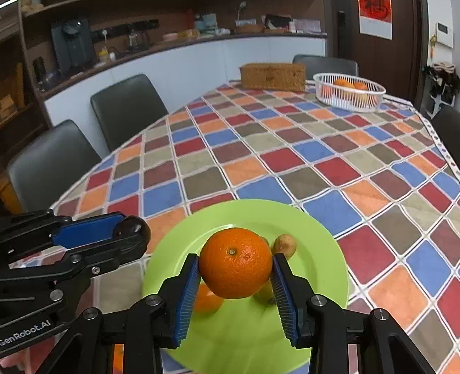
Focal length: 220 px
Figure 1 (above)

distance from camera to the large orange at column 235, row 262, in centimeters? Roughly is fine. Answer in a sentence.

The z-distance from the camera to the large orange at column 235, row 262 is 10 cm.

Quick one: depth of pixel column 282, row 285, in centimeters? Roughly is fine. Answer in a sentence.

Relative to the camera, pixel column 282, row 285 sits at a depth of 9 cm.

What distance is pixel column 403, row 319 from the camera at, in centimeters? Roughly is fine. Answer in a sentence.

The distance from the camera to pixel column 403, row 319 is 14 cm.

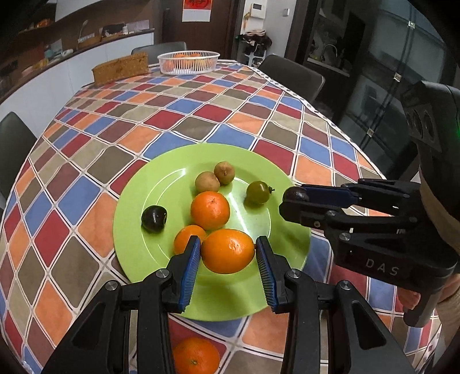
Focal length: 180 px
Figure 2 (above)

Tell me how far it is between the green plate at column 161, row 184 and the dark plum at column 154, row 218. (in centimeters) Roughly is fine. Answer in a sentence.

The green plate at column 161, row 184 and the dark plum at column 154, row 218 sit about 6 cm from each other.

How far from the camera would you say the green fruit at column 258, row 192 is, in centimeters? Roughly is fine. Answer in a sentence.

The distance from the camera to the green fruit at column 258, row 192 is 20 cm.

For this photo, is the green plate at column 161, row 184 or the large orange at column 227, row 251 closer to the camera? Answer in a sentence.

Of the green plate at column 161, row 184 and the large orange at column 227, row 251, the shallower in depth is the large orange.

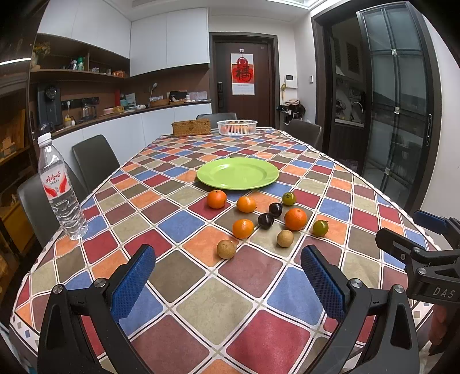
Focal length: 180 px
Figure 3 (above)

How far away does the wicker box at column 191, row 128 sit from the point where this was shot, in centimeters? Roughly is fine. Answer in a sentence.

Relative to the camera, the wicker box at column 191, row 128 sits at a depth of 108 cm.

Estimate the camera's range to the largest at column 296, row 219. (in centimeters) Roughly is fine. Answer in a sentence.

The largest at column 296, row 219 sits 27 cm from the camera.

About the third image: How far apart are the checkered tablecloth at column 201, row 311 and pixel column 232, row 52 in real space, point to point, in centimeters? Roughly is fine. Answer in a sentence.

Measured in 3D, the distance from the checkered tablecloth at column 201, row 311 to pixel column 232, row 52 is 284 cm.

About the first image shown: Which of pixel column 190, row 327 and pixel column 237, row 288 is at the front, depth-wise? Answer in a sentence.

In the depth comparison of pixel column 190, row 327 and pixel column 237, row 288, the closer one is pixel column 237, row 288.

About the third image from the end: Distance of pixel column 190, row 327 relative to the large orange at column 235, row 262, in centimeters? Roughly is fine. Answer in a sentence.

distance from the large orange at column 235, row 262 to pixel column 190, row 327 is roughly 13 cm

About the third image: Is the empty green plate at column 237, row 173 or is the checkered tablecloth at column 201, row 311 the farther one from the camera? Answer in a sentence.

As for the empty green plate at column 237, row 173 and the checkered tablecloth at column 201, row 311, the farther away is the empty green plate.

